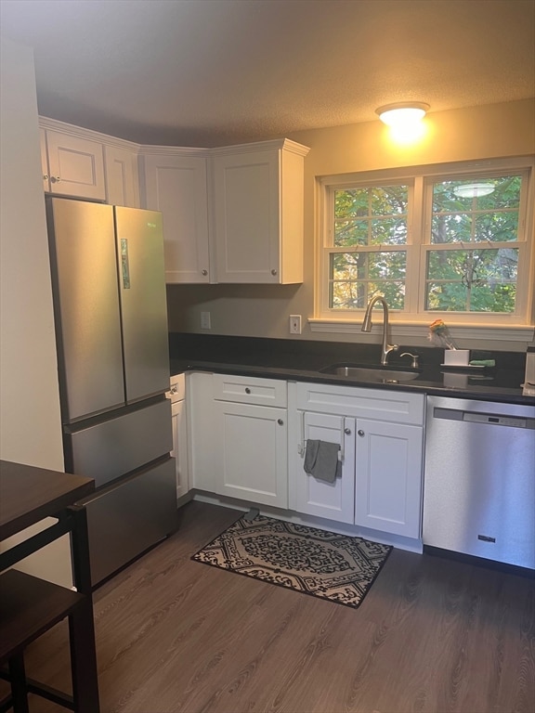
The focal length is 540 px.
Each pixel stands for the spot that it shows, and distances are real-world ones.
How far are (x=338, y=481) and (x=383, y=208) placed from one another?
161 cm

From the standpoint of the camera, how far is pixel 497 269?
2.94m

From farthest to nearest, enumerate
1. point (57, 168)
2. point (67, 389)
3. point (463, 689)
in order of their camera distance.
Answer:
1. point (57, 168)
2. point (67, 389)
3. point (463, 689)

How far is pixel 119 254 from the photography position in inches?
95.7

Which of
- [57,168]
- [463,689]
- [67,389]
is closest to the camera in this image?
[463,689]

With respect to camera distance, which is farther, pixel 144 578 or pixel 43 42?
pixel 144 578

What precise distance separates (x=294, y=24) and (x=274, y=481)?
2.15 metres

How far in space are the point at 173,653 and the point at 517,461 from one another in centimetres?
163

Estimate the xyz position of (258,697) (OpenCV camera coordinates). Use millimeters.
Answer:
(-30, 1161, 1847)

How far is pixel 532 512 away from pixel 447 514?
1.21ft

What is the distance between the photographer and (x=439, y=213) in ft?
10.0

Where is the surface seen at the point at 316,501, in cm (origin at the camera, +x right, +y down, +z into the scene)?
(26, 78, 290)

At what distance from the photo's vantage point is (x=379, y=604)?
233 centimetres

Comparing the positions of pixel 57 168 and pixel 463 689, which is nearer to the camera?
pixel 463 689

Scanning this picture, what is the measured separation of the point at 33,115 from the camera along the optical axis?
204 centimetres

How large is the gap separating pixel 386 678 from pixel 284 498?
1.17 meters

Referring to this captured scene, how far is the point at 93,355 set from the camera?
2352 mm

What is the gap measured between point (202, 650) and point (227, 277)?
2.01 metres

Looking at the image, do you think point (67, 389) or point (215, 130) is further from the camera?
point (215, 130)

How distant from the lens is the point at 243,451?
3.07 metres

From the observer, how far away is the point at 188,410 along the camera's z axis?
317 cm

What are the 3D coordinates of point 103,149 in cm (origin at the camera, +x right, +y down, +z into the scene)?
(-89, -113, 296)

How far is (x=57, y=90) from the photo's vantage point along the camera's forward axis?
7.86 feet
